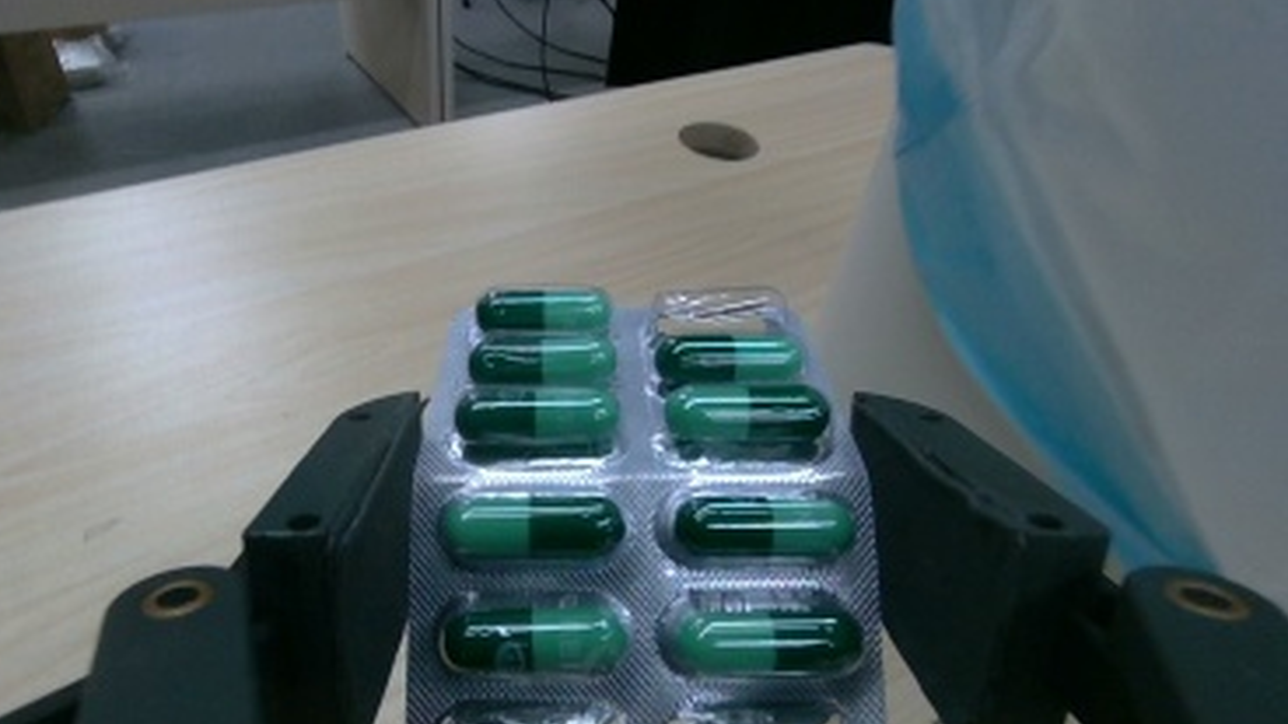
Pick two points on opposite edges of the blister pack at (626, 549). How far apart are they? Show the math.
Actual size ≈ 4.9 cm
Edges: (411, 549), (873, 549)
Size in pixels = 873 − 411 = 462 px
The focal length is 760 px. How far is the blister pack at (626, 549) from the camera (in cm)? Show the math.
Depth = focal length × actual size / size in pixels = 760 × 4.9 / 462 = 8.1 cm
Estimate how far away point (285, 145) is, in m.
1.664
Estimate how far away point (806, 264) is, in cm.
37.6
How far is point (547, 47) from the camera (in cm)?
205.3
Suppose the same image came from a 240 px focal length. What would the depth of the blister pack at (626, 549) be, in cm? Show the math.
Depth = focal length × actual size / size in pixels = 240 × 4.9 / 462 = 2.5 cm
